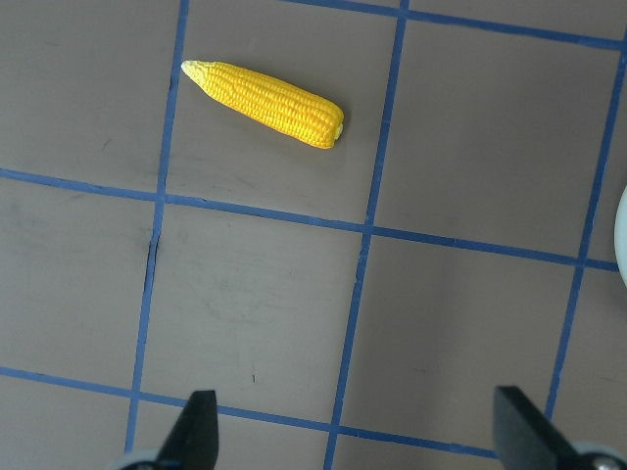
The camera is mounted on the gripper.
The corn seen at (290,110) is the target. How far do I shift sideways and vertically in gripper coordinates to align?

left 38 mm, up 153 mm

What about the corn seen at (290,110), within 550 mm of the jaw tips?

yes

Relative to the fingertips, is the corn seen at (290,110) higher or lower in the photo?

higher

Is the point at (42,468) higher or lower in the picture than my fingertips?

lower

